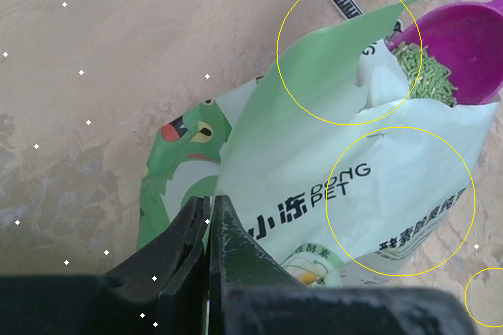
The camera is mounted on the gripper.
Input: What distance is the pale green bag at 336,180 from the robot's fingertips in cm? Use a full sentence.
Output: The gap from the gripper tips to the pale green bag at 336,180 is around 6.5 cm.
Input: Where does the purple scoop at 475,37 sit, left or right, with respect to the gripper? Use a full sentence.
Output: Aligning the TCP with the purple scoop at 475,37 requires a shift to the right.
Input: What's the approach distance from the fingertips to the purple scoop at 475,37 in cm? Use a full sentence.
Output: Along the gripper's pointing direction, the purple scoop at 475,37 lies ahead of the fingertips by 11.0 cm.
